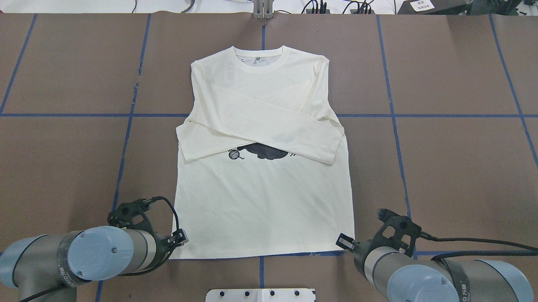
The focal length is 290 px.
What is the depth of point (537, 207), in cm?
81.4
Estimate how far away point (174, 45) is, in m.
0.988
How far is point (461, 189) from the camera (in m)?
0.825
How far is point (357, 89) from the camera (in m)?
0.938
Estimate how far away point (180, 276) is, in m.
0.737
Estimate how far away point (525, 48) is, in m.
0.999
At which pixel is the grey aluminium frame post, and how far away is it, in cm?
(262, 9), 99.0 cm
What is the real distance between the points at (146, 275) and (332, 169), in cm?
56.2
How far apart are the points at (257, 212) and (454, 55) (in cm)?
83.2
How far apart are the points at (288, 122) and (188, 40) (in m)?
0.451
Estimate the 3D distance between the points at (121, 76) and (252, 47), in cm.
43.2
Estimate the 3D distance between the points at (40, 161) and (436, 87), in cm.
121.4
